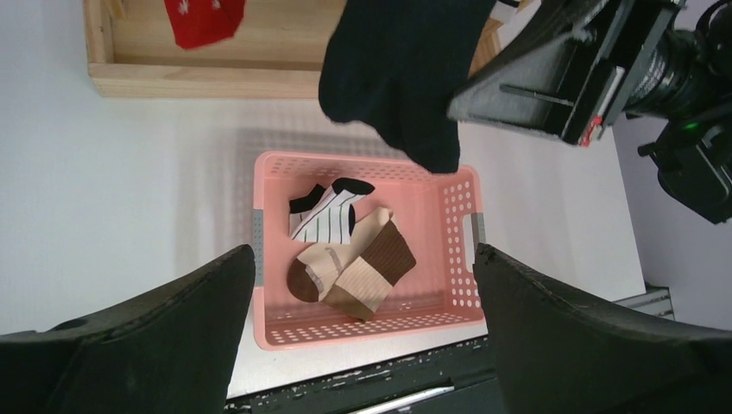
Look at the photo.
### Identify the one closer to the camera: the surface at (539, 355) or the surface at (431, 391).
the surface at (539, 355)

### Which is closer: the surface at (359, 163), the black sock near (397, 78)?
the black sock near (397, 78)

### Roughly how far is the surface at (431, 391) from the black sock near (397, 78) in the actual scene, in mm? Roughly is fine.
456mm

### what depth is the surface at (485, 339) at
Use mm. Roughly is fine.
568mm

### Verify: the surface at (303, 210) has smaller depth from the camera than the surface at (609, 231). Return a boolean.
true

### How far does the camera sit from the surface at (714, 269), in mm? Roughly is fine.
683mm

